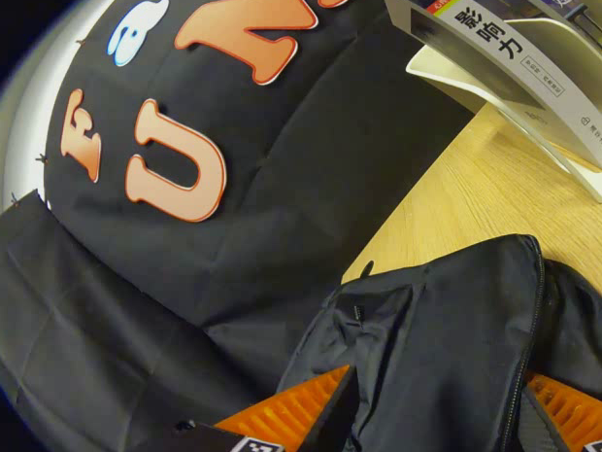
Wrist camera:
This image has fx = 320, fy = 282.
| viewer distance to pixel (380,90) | 42.3 centimetres |
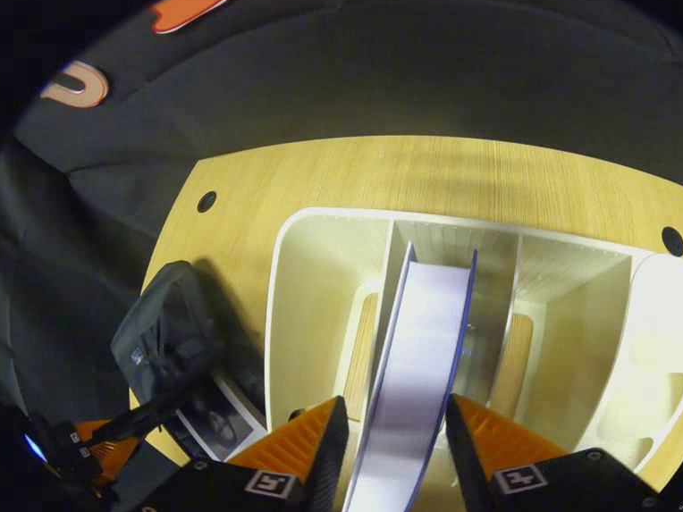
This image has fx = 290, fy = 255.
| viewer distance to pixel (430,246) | 19.6 centimetres |
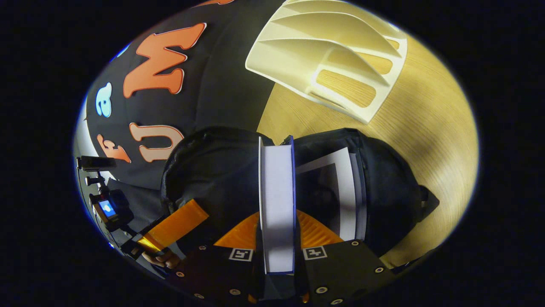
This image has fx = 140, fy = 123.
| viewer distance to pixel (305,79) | 28.3 centimetres |
